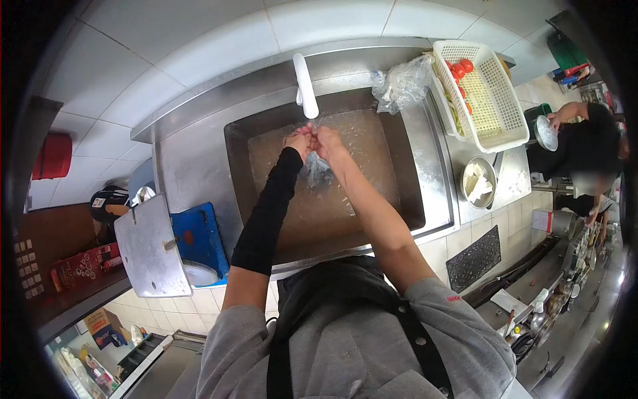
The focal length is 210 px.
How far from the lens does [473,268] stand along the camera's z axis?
60.53 inches

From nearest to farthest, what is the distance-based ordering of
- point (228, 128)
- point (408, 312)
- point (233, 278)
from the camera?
point (408, 312)
point (233, 278)
point (228, 128)

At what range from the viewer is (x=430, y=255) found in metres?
1.61

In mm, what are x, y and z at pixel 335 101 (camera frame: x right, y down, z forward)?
(46, -457, 824)

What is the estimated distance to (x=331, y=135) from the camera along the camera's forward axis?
49.5cm

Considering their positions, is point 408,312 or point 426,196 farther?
point 426,196

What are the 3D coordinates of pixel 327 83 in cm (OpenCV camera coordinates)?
(0.7, -41.3, 60.7)

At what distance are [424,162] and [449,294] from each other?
1.618 feet

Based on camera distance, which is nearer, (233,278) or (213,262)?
(233,278)

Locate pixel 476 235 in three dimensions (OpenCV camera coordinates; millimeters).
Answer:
(1424, 290, 1518)

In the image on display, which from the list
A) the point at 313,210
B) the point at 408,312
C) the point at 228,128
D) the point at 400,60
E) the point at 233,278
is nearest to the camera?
the point at 408,312

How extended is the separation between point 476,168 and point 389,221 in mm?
463

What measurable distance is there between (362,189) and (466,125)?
0.37 m

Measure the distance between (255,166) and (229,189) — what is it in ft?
0.85

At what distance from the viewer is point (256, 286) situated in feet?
1.04

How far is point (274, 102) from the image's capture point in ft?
2.05

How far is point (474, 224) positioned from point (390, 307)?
178.0 centimetres

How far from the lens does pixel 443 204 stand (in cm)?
63.1

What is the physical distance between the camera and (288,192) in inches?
17.74

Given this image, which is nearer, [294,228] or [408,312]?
[408,312]

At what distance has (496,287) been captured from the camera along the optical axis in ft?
4.22

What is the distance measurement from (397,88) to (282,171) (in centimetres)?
46.4

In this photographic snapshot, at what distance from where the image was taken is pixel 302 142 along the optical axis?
0.50 metres
